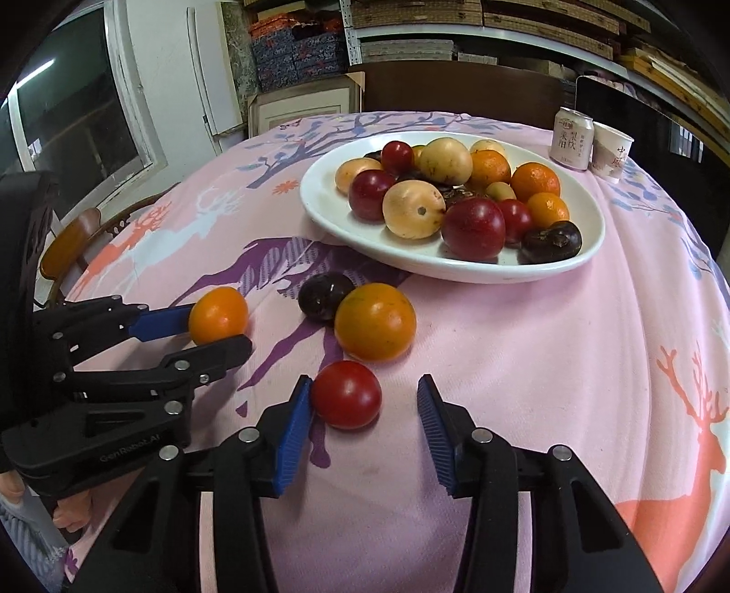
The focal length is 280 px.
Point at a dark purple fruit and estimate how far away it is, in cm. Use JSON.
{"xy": [325, 297], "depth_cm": 14.5}
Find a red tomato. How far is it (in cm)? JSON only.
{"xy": [346, 394], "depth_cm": 10.7}
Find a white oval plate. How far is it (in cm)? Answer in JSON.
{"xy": [588, 219], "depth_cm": 16.4}
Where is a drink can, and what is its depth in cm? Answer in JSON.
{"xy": [570, 138], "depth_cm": 26.0}
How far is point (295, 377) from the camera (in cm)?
14.0
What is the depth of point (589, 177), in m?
0.275
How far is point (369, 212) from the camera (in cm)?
19.1
